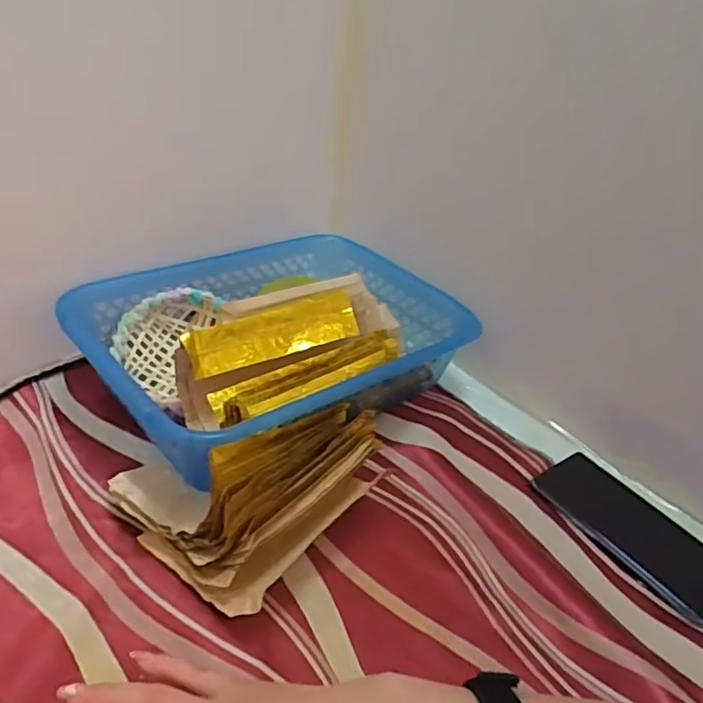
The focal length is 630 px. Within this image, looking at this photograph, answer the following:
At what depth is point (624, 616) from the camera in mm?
442

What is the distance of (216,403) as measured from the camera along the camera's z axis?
46.5 cm

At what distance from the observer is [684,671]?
1.352 feet

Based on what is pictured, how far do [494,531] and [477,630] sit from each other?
8.1 cm

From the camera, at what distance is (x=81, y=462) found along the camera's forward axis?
49.4 cm

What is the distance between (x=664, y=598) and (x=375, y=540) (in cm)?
21.3

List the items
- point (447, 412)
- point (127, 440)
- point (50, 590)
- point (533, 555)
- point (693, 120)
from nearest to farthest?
point (693, 120) < point (50, 590) < point (533, 555) < point (127, 440) < point (447, 412)

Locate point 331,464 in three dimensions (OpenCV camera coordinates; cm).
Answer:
(-1.5, 8.4, 46.6)

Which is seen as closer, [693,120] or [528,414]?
[693,120]

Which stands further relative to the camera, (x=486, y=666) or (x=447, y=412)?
(x=447, y=412)

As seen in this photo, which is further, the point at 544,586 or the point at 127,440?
the point at 127,440

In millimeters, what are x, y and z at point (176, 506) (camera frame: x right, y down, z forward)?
(-127, 112, 453)

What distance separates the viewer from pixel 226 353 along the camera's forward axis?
490 millimetres

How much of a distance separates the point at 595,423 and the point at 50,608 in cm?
45.2

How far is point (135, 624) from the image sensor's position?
0.392 metres

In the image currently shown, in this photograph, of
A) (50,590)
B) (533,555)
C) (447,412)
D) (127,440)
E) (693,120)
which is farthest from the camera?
(447,412)

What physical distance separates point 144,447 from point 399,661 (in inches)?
10.14

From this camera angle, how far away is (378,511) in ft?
1.623

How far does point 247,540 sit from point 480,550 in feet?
0.589

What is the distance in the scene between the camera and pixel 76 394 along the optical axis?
22.06 inches

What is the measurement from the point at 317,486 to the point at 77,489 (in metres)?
0.187

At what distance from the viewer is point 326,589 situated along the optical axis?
43.0cm

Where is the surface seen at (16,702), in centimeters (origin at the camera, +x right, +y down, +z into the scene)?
(-18.8, 19.7, 35.1)
